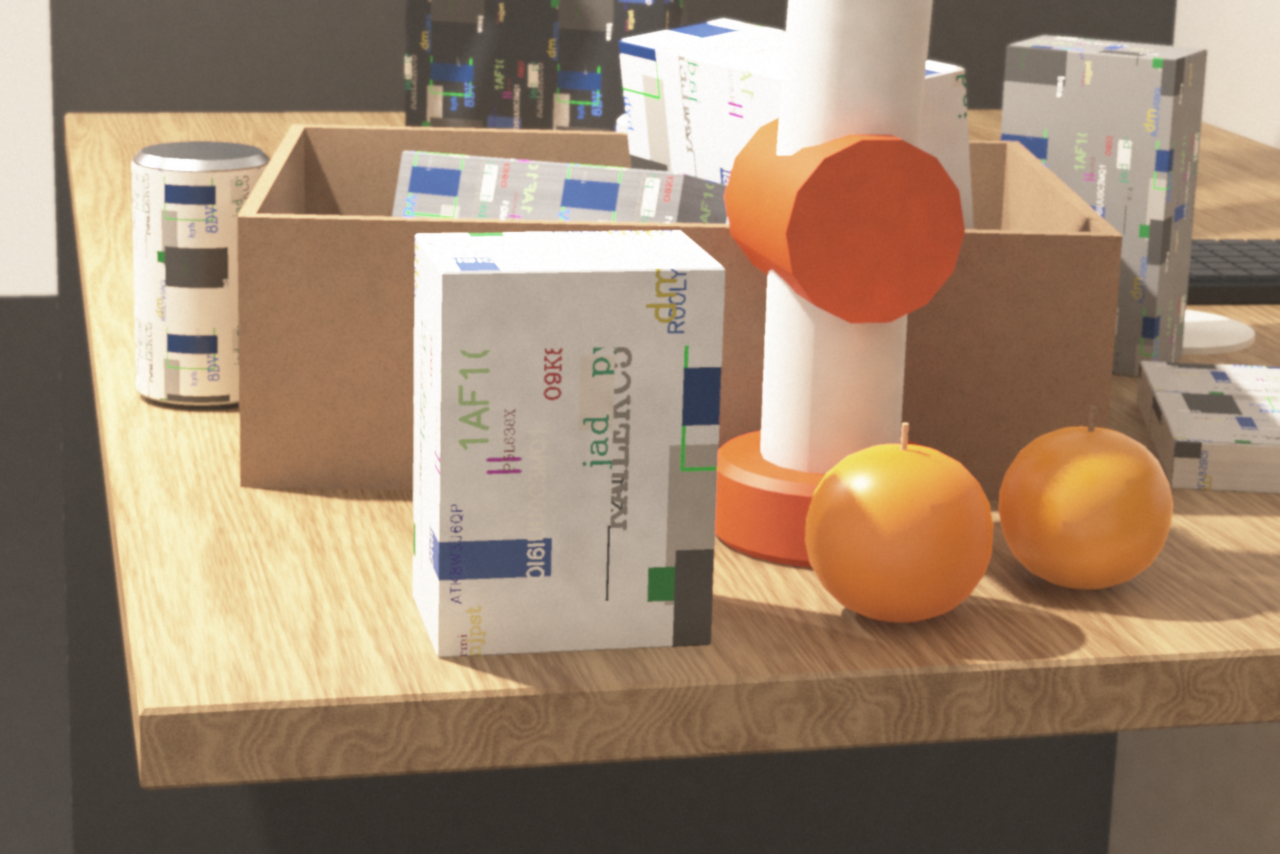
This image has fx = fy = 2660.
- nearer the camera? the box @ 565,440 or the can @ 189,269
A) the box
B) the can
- A
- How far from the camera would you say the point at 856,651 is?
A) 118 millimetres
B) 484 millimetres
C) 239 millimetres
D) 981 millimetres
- D
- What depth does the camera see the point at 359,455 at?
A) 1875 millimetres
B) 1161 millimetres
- B
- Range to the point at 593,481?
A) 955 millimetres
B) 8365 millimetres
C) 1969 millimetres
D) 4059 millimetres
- A
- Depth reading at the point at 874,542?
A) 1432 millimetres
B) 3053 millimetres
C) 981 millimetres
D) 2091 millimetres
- C
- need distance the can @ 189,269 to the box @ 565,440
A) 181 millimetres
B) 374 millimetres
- B
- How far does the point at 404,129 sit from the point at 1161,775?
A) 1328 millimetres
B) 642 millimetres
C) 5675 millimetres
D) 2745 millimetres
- A
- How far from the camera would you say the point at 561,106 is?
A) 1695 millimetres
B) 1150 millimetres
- A
